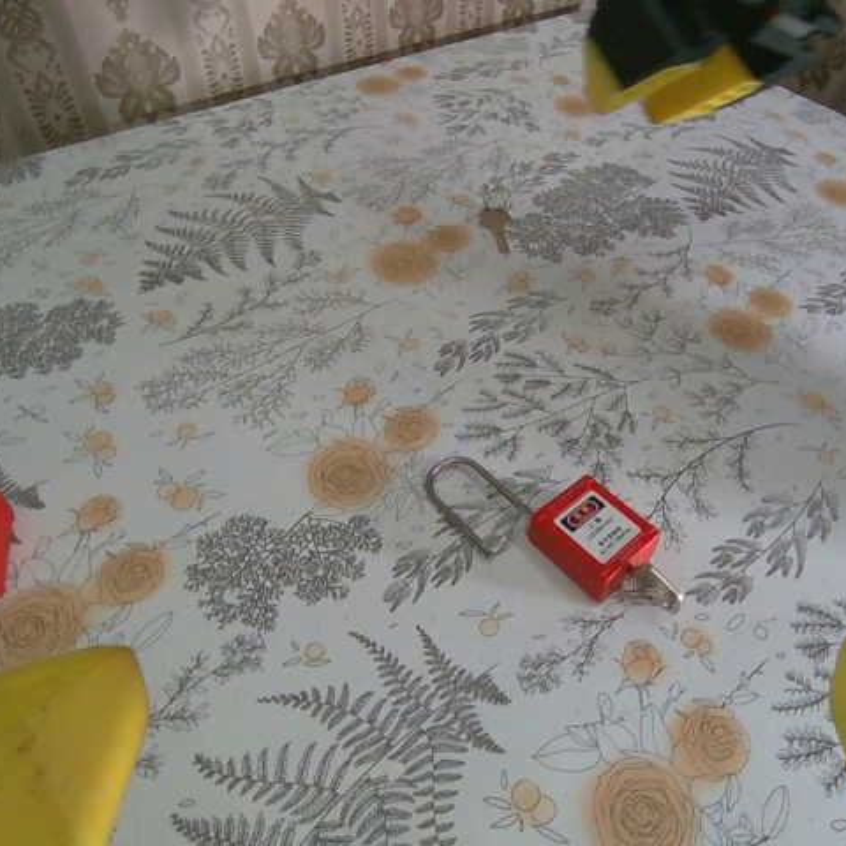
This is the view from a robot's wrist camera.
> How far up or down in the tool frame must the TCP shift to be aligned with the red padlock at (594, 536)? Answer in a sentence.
Move 104mm down.
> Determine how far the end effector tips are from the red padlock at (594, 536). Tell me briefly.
215mm from the fingertips.
